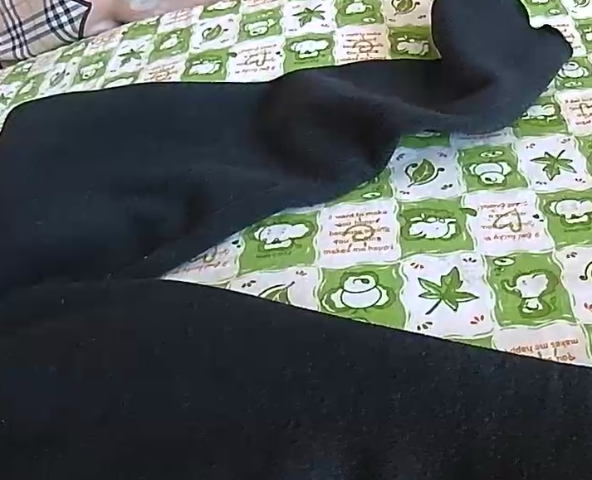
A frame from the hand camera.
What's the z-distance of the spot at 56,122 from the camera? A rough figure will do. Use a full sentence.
The distance from the camera to the spot at 56,122 is 11 in.
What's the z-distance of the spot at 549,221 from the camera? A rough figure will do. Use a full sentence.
The distance from the camera to the spot at 549,221 is 10 in.
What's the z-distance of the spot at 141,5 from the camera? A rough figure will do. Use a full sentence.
The distance from the camera to the spot at 141,5 is 18 in.
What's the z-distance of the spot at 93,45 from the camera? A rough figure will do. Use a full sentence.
The distance from the camera to the spot at 93,45 is 18 in.
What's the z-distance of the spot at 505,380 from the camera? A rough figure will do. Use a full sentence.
The distance from the camera to the spot at 505,380 is 7 in.
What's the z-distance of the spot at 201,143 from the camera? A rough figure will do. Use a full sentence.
The distance from the camera to the spot at 201,143 is 13 in.
